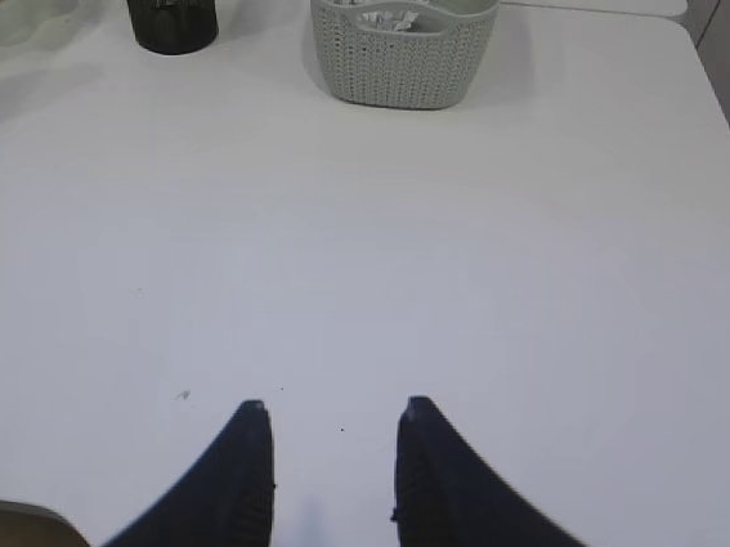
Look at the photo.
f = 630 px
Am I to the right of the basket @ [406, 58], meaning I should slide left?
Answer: No
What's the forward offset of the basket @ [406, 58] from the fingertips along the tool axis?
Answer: 42.3 centimeters forward.
